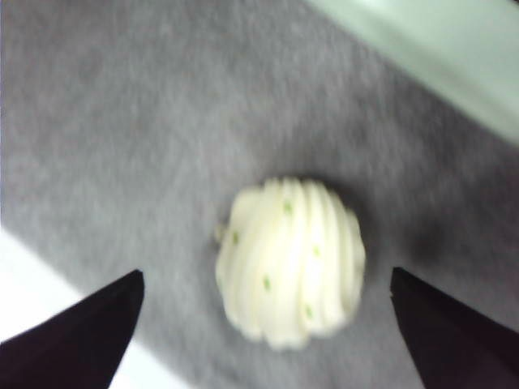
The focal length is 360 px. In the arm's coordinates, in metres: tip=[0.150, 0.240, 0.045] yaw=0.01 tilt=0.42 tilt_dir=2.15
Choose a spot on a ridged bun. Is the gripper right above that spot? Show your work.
Ridged bun: pixel (290, 261)
Going straight down, the gripper lands at: (268, 281)
Gap right in the image ≈ 0.009 m
Gap up in the image ≈ 0.009 m
Image right, in the arm's axes = (cos(yaw), sin(yaw)) = (cos(0.01), sin(0.01)) = (1.000, 0.010)
Image up, in the arm's axes = (-sin(yaw), cos(yaw)) = (-0.010, 1.000)
Move = gap right × image right + gap up × image up = 0.009 × (1.000, 0.010) + 0.009 × (-0.010, 1.000) = (0.009, 0.009) m
New position = tip + move = (0.150, 0.240) + (0.009, 0.009) = (0.159, 0.249) m
Length of the move = √(0.009² + 0.009²) = 0.013 m
Lined up (within 0.02 m)? 0.013 < 0.02, so yes
